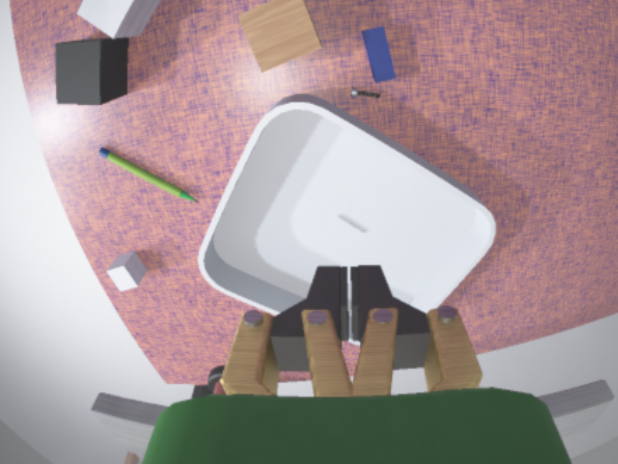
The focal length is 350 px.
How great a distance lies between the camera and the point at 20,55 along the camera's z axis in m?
0.297

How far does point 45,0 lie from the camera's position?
266mm

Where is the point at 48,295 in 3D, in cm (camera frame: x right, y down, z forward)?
(-141.7, 35.3, 154.0)

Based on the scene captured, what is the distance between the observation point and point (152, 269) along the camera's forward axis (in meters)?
0.447

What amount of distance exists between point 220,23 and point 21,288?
206.4cm

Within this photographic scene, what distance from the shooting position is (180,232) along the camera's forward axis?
41.3 cm

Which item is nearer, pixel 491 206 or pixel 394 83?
pixel 394 83

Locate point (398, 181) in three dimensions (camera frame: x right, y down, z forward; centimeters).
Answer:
(9.5, -5.4, 36.5)

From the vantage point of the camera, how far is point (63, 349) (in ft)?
5.859

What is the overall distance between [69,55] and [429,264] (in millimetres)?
465

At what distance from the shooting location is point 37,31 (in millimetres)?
284

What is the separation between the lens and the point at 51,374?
198.9 centimetres

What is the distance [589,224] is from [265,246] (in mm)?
444

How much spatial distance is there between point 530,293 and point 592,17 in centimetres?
39.4

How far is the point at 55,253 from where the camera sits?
4.548 feet
